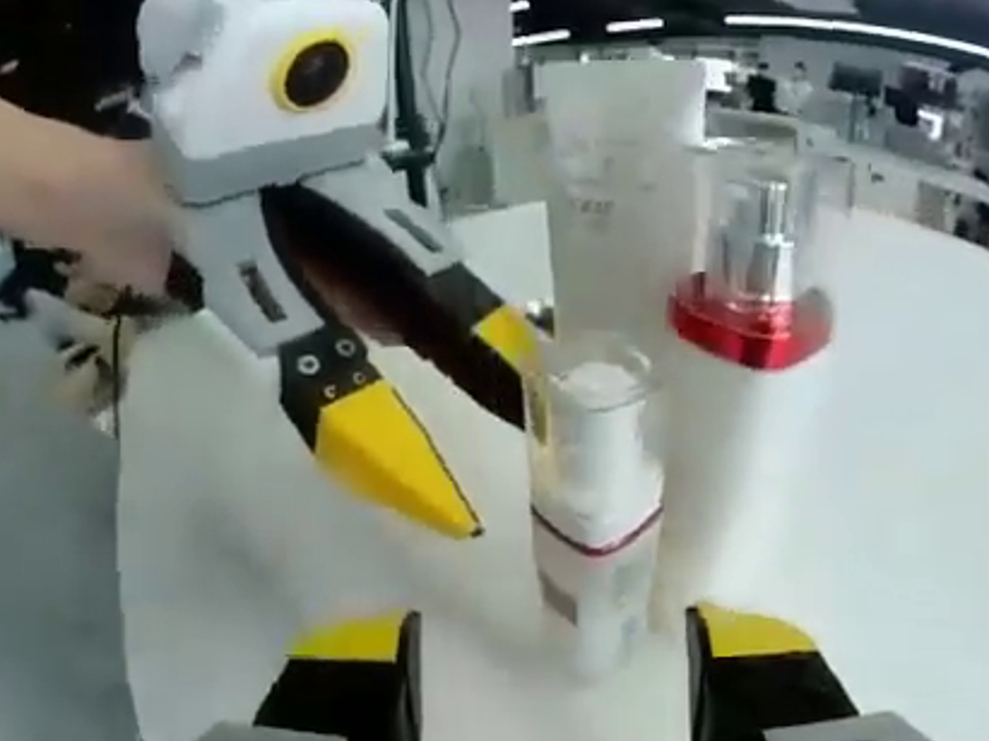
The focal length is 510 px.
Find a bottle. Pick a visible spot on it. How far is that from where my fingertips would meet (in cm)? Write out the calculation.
Where the fingertips would meet: at (596, 599), depth ≈ 12.8 cm
Bottle: at (597, 477), depth ≈ 11.3 cm
Forward = object depth − fingertip depth = 11.3 − 12.8 = -1.5 cm
Right of the fingertips ≈ -0.1 cm
Down from the fingertips ≈ -3.6 cm
Total distance = √(forward² + right² + down²) = √((-1.5)² + (-0.1)² + (-3.6)²) = 3.9 cm
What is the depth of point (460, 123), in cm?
401.1
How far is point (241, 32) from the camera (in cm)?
9.2
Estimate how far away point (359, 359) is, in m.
0.13
